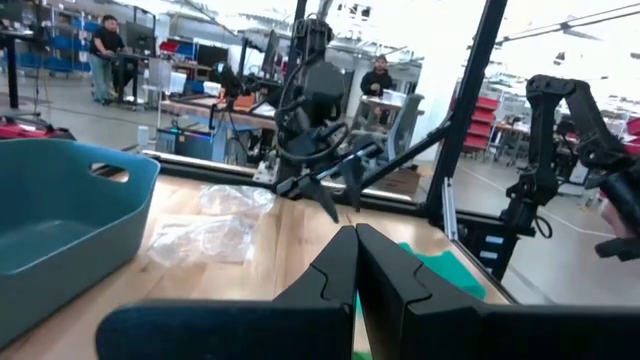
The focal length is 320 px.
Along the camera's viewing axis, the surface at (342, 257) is 78 millimeters out.
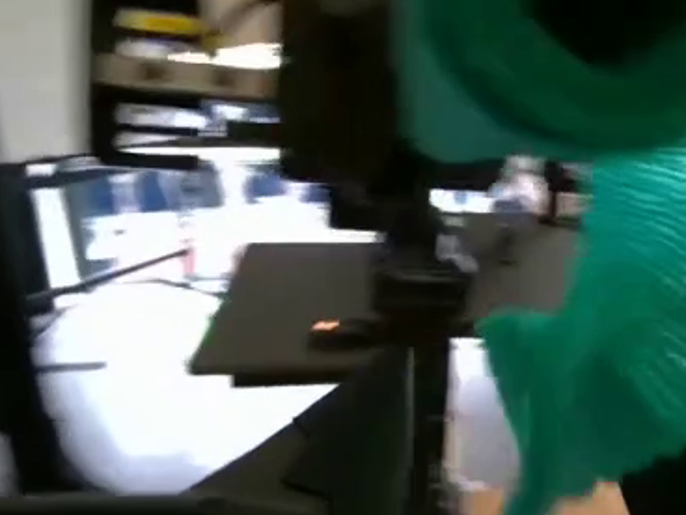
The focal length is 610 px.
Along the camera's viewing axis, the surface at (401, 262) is 564 millimeters out.
